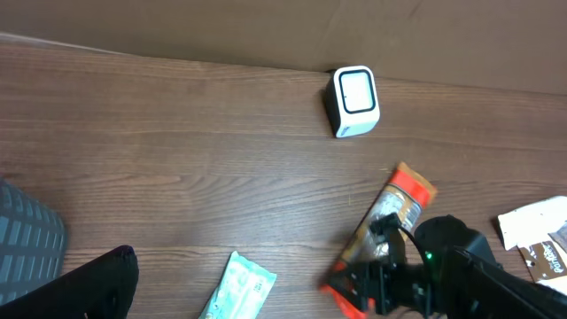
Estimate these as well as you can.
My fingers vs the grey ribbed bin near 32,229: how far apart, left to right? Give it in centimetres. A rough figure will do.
About 30 cm to the left.
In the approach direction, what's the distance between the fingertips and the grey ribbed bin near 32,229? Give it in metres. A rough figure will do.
The grey ribbed bin near 32,229 is 0.20 m ahead.
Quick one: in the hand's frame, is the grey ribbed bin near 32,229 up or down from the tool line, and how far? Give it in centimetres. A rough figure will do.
You'd move 15 cm down.
